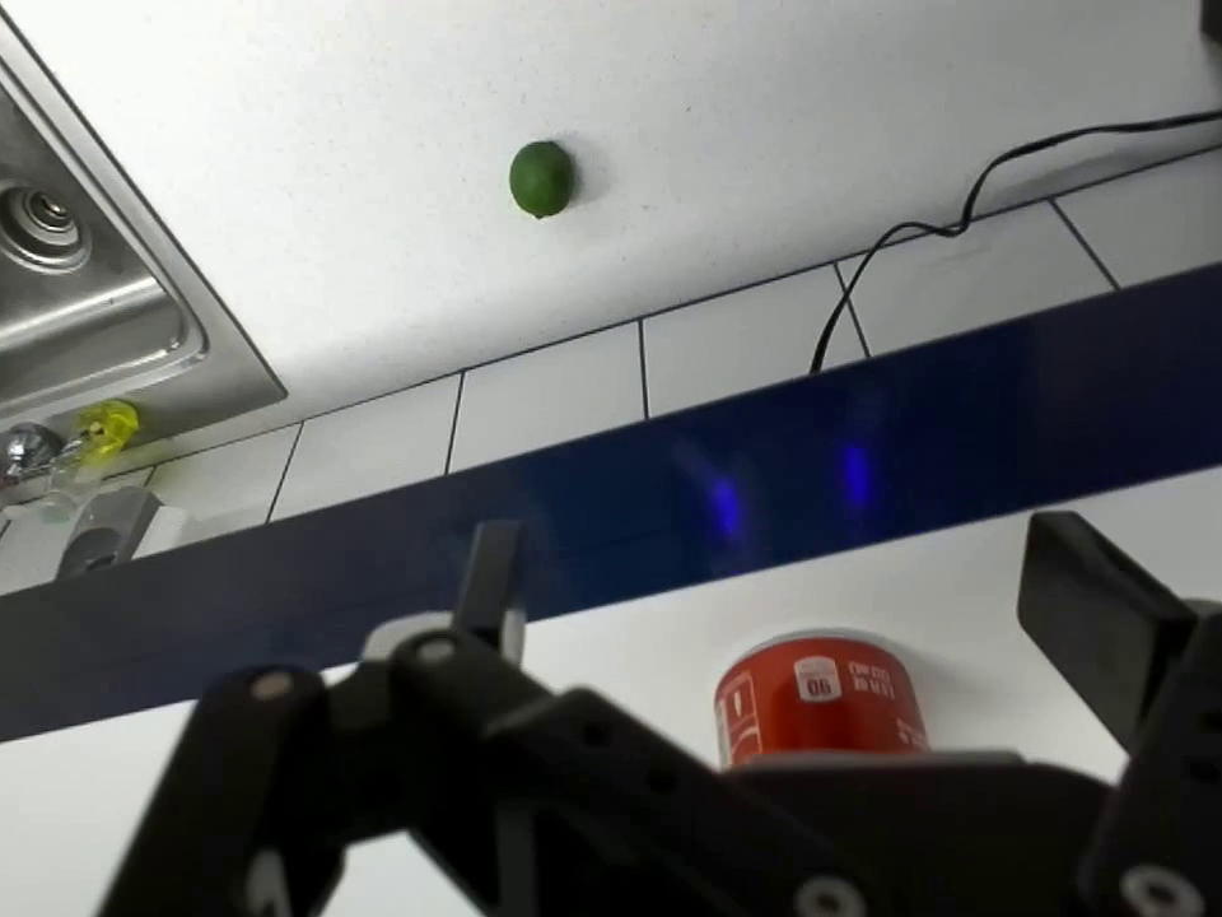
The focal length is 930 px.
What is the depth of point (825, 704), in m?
0.240
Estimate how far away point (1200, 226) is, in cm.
79.2
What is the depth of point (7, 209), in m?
1.031
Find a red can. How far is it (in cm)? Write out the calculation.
Location: (812, 696)
Edge pixels: (716, 703), (911, 687)
Size in the image = √((911 − 716)² + (703 − 687)²) = 196 px
Actual size ≈ 5.4 cm
Distance from the camera = focal length × actual size ÷ size in the image = 930 × 5.4 ÷ 196 = 25.6 cm
